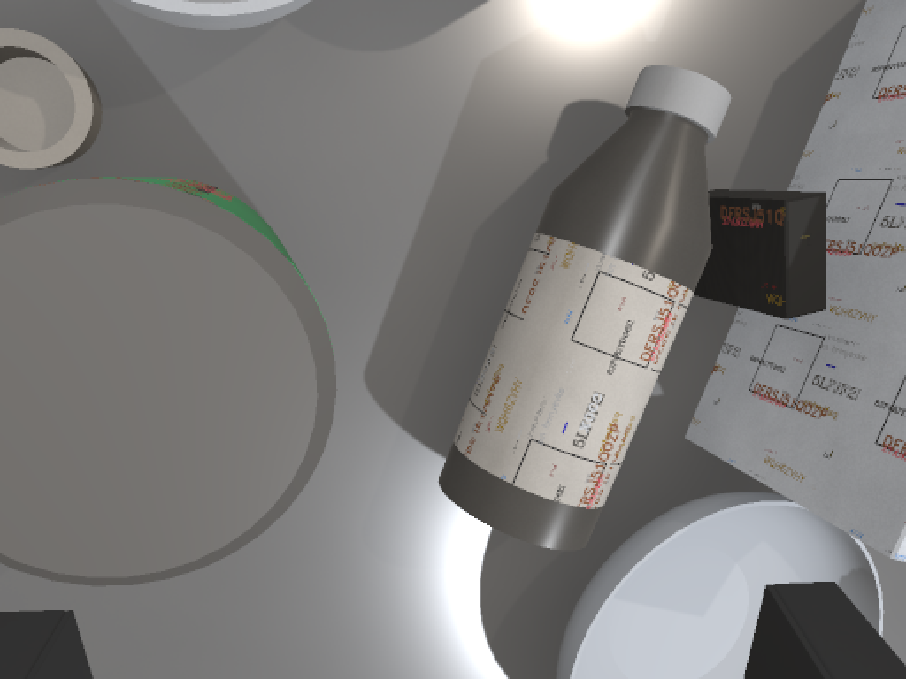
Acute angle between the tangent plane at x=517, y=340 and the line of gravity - 18°
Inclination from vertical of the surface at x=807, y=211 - 90°
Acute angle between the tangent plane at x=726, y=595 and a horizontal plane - 0°
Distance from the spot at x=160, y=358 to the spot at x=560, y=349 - 4.8 inches
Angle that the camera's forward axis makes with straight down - 21°
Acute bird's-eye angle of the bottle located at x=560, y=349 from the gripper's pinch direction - 67°
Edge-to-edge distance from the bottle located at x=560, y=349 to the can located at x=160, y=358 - 2.4 inches
